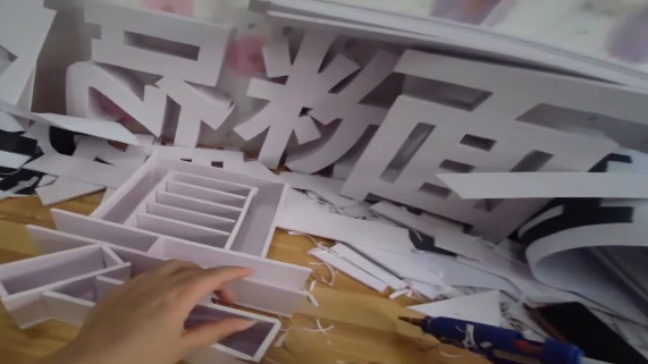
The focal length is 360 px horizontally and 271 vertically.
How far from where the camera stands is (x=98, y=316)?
0.635 ft

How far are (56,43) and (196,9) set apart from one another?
0.290m

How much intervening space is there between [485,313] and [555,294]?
0.106 meters

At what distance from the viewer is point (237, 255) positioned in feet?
1.010

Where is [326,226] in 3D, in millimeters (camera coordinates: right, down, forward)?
(-1, 77, 486)

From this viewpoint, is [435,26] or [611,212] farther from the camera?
[435,26]

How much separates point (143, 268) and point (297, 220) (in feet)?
0.805

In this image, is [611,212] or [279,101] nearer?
[611,212]

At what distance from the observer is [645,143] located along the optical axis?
72.9 centimetres

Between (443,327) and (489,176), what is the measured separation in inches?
8.46

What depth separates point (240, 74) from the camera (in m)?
0.555

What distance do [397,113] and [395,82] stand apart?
3.19 inches

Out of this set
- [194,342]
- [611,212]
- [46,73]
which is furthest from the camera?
[46,73]

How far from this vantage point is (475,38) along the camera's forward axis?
0.502m

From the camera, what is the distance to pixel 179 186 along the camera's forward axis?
1.256ft

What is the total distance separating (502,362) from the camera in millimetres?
314

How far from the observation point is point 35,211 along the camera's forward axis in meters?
0.348

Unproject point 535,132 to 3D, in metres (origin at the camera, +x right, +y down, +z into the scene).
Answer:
(0.212, -0.067, 0.472)

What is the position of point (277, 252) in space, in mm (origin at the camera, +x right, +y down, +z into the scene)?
(-56, 110, 419)

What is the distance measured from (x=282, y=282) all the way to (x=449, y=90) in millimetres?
390

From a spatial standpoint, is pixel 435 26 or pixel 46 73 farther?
pixel 46 73

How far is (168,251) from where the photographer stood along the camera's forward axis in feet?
0.941

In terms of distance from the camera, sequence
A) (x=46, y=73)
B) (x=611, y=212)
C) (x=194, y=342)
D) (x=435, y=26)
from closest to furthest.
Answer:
(x=194, y=342)
(x=611, y=212)
(x=435, y=26)
(x=46, y=73)
